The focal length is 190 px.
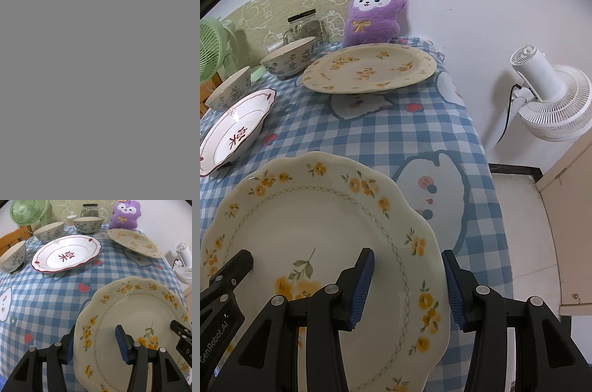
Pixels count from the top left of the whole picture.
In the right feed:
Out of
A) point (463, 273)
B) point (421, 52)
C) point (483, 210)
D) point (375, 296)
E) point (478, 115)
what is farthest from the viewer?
point (478, 115)

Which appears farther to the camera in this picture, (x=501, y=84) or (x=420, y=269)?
(x=501, y=84)

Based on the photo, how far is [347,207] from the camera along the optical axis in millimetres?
138

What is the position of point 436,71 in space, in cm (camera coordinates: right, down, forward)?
(6.4, -20.8, 25.3)

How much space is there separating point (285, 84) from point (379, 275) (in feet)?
1.258

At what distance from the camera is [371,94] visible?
0.231 meters

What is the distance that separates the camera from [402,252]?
0.371ft

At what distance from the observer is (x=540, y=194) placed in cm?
97.4

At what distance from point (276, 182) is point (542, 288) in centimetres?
122.3

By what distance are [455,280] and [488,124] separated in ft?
2.586

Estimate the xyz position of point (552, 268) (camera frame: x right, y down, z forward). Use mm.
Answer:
(941, 423, 757)

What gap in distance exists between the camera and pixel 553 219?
0.846 m

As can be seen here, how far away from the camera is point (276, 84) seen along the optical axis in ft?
0.922

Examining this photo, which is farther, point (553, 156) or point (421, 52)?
point (553, 156)

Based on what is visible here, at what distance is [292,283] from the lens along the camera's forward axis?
11.7cm

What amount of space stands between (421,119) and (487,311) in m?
0.198

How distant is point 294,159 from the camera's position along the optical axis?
5.41 inches
